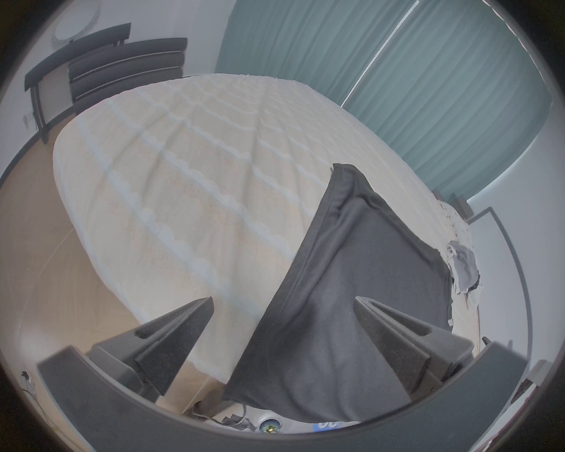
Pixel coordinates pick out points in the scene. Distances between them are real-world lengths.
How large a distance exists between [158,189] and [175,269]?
0.096 m

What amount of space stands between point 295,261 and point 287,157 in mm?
193

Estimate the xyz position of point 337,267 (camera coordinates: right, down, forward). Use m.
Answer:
(0.073, 0.053, 0.191)

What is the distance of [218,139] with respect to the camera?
0.222m

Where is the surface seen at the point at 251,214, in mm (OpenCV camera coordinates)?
(-37, -15, 182)

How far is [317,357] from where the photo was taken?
0.130 m

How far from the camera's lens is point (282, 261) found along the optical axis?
0.171m

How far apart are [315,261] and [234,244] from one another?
0.321ft

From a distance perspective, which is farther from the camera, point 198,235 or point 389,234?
point 389,234

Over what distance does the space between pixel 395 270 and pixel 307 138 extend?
14.03 inches

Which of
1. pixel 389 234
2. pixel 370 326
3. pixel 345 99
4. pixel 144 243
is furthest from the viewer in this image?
pixel 345 99

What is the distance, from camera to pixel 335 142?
418 mm

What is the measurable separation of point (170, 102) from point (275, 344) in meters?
0.453

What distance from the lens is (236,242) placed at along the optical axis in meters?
0.158

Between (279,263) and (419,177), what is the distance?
190.1 cm

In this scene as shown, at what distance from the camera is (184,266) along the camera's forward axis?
0.413ft

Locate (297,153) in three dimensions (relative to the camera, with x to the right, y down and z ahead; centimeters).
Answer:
(3.1, -14.7, 29.1)

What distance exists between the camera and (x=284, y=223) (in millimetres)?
197

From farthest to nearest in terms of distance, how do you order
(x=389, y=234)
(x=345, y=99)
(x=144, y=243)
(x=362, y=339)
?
1. (x=345, y=99)
2. (x=389, y=234)
3. (x=362, y=339)
4. (x=144, y=243)

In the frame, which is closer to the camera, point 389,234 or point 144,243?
point 144,243

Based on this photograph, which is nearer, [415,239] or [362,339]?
[362,339]

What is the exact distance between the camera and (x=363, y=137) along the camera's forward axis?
649mm

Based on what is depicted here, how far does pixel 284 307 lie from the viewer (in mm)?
144
